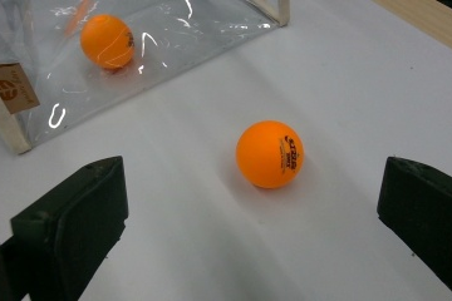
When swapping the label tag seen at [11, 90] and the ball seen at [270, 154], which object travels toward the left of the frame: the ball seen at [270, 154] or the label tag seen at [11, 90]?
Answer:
the ball
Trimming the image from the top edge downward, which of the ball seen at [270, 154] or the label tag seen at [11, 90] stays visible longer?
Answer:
the ball
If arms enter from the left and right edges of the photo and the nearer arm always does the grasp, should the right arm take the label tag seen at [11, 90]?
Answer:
no
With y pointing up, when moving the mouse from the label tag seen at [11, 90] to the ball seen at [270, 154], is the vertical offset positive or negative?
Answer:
negative
